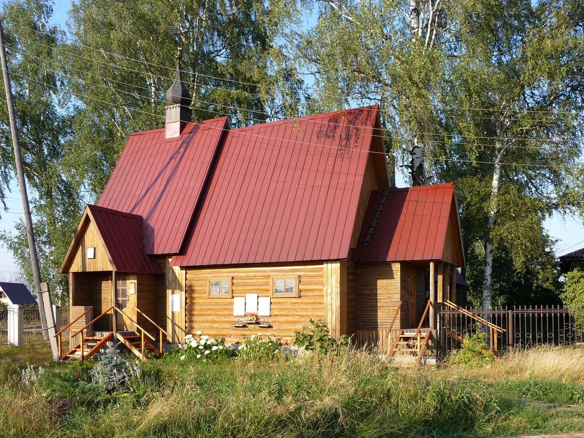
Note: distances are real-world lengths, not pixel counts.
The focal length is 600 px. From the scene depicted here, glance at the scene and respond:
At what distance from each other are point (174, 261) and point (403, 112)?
31.9 feet

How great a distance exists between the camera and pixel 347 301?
1739cm

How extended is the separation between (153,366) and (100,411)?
3.19 metres

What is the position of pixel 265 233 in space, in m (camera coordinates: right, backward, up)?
(-0.82, -18.50, -0.44)

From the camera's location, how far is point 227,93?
102ft

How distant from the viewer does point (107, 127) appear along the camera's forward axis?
32.1 metres

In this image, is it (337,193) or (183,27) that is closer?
(337,193)

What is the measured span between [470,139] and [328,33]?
6.58 m

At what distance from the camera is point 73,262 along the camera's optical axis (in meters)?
20.0

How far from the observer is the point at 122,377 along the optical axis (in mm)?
9570

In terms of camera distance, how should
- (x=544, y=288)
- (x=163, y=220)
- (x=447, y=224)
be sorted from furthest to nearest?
1. (x=544, y=288)
2. (x=163, y=220)
3. (x=447, y=224)

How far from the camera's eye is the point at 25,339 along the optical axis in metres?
24.6

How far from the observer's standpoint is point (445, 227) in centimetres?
1753

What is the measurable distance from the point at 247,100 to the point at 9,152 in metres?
13.6

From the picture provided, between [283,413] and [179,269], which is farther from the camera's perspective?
[179,269]

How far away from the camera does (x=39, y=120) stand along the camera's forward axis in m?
34.1

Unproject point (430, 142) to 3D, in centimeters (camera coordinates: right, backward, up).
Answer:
(526, -2264, 290)

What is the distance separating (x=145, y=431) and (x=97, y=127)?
26.6 m

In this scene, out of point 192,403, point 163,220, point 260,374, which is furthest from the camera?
point 163,220

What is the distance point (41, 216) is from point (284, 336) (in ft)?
72.2

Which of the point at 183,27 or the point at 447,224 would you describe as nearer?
the point at 447,224

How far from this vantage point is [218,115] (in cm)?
3198

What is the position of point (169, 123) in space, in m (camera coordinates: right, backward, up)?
(-4.94, -24.14, 3.86)
